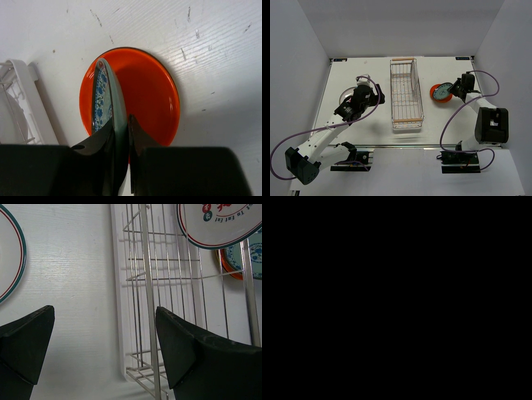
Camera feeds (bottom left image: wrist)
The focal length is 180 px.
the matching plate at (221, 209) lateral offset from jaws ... 19.0 cm right
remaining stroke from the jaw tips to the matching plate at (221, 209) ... 21.6 cm
